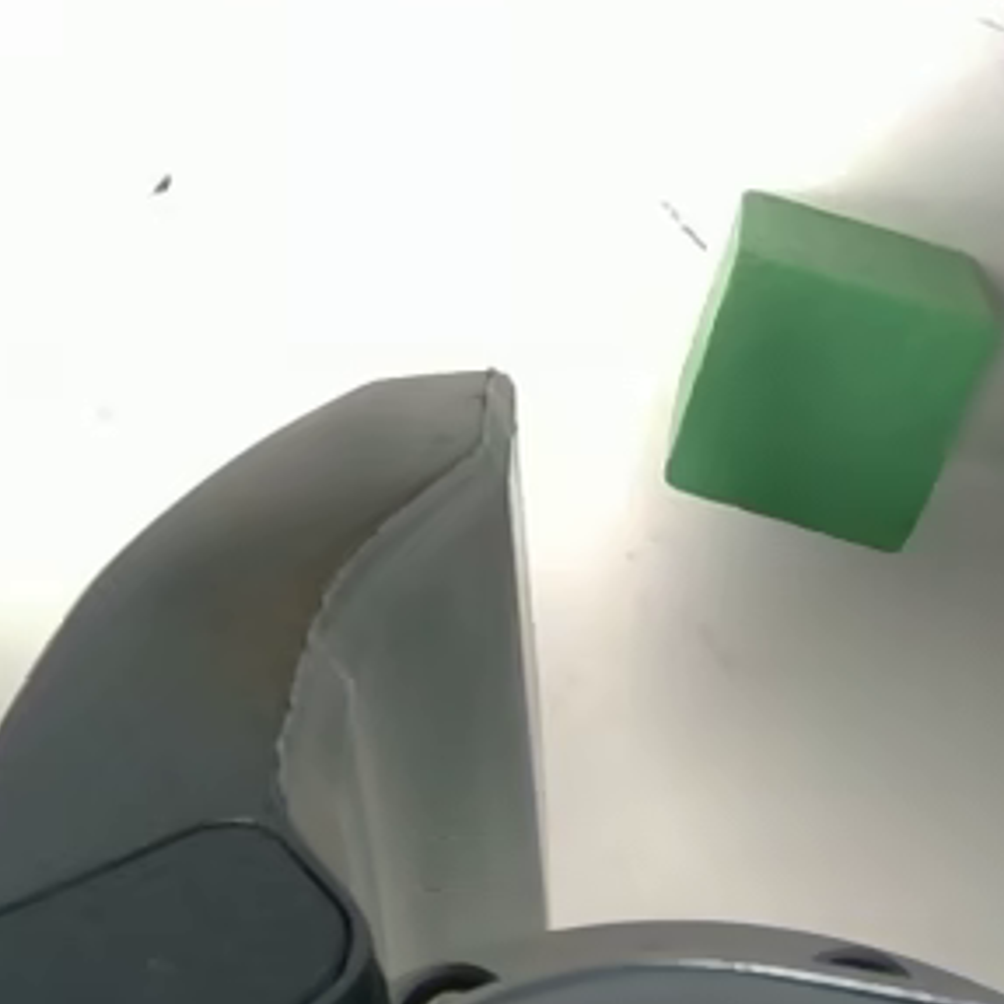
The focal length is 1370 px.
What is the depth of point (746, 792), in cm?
29.1
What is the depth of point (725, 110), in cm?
22.8
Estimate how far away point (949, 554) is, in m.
0.258
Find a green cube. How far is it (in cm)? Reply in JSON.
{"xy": [848, 334], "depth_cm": 20.0}
